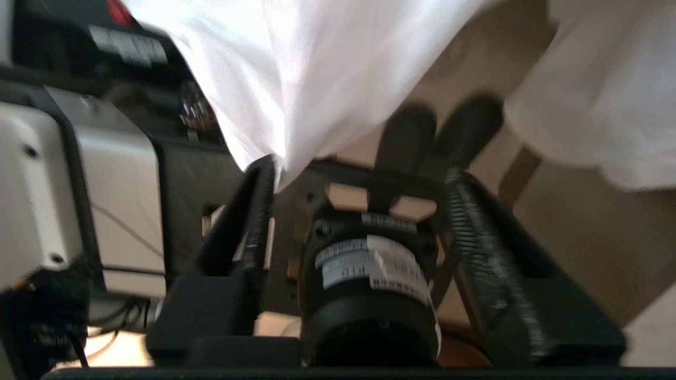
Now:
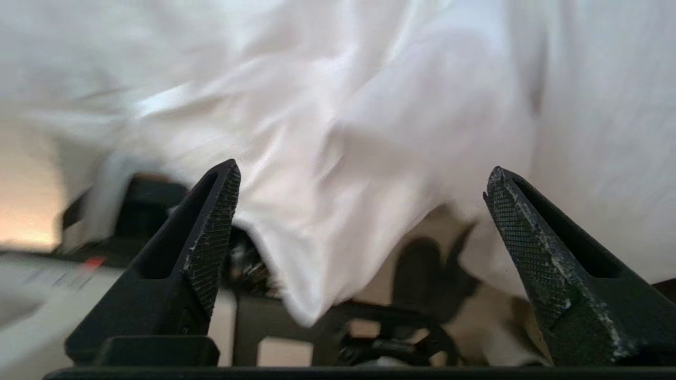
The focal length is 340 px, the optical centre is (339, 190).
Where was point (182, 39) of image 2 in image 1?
out of view
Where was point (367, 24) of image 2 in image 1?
out of view
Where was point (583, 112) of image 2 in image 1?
out of view
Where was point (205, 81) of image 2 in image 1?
out of view
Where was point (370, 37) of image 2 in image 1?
out of view
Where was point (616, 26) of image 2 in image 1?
out of view
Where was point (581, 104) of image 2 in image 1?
out of view
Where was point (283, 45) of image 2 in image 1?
out of view
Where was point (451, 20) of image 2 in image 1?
out of view
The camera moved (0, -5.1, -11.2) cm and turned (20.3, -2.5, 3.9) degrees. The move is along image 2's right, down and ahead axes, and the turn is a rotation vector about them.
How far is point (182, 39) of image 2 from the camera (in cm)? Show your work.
In image 1: out of view, so can't triangulate
Depth: about 25.1 cm
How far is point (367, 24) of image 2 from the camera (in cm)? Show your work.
In image 1: out of view, so can't triangulate
Depth: about 22.3 cm
